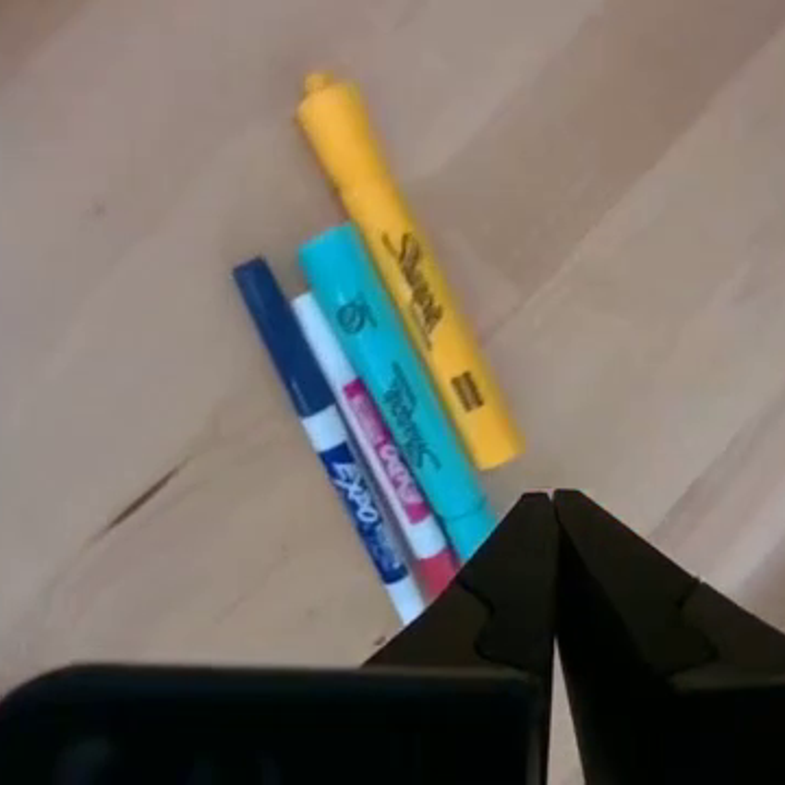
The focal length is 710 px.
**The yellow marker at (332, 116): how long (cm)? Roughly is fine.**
12cm

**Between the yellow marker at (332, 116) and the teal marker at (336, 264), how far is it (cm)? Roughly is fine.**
4cm

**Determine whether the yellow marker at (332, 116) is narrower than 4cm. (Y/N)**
Y

